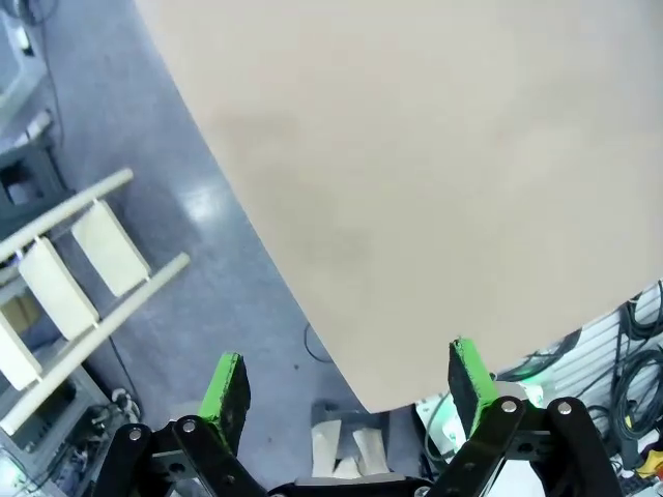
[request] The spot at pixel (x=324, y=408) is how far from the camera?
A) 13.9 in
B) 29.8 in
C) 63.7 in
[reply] C) 63.7 in
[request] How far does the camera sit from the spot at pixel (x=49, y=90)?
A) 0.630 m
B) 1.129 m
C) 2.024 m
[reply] B) 1.129 m
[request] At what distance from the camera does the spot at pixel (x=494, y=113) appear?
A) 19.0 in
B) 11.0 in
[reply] B) 11.0 in
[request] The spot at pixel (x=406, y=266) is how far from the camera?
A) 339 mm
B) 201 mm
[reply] A) 339 mm
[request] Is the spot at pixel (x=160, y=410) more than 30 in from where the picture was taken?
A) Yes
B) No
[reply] A) Yes
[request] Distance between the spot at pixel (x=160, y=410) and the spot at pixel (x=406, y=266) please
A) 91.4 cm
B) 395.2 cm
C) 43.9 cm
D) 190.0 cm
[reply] D) 190.0 cm
